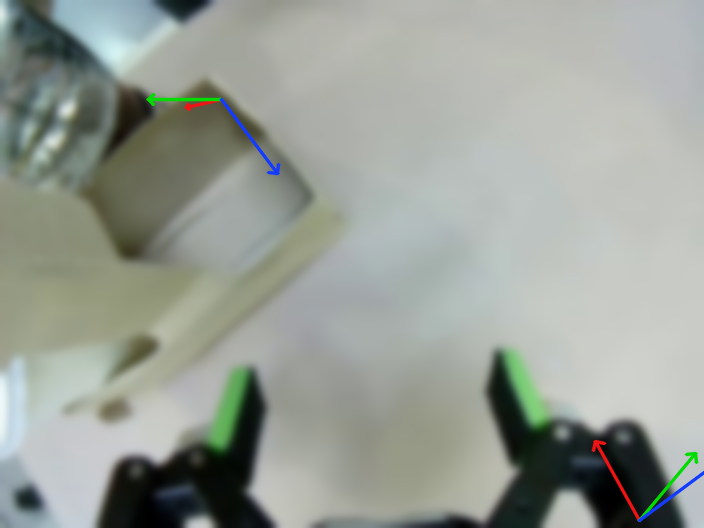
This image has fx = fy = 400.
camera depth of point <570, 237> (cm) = 22.3
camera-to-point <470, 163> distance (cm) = 23.5
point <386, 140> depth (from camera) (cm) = 24.3
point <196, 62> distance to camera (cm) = 26.9
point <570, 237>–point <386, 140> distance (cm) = 13.1
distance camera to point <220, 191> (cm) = 25.8
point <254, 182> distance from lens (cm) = 25.4
